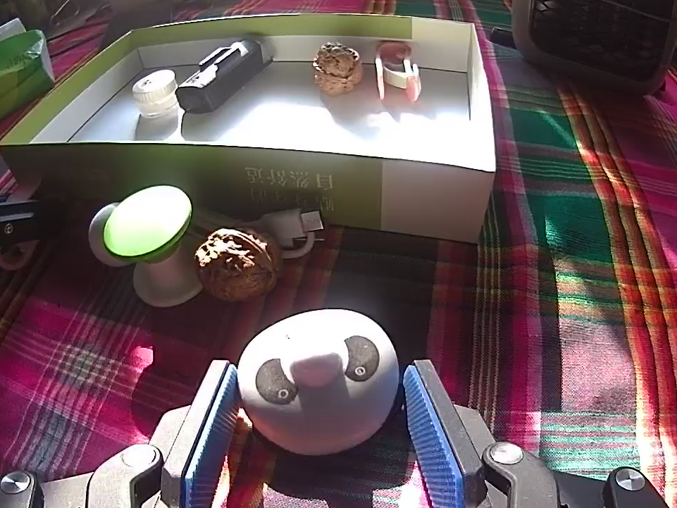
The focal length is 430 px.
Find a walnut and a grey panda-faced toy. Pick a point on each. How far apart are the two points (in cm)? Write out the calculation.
Walnut: pixel (239, 262), depth ≈ 13.4 cm
Grey panda-faced toy: pixel (318, 376), depth ≈ 10.6 cm
Gap across the image ≈ 3.7 cm
Depth gap = 13.4 − 10.6 = 2.8 cm
Total distance = √(gap across the image² + depth gap²) = √(3.7² + 2.8²) = 4.6 cm
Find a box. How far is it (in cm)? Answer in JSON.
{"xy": [396, 166], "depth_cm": 13.7}
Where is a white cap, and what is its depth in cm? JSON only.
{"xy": [153, 94], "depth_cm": 22.8}
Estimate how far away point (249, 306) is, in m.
0.150
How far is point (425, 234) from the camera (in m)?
0.159
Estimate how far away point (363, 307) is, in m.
0.145
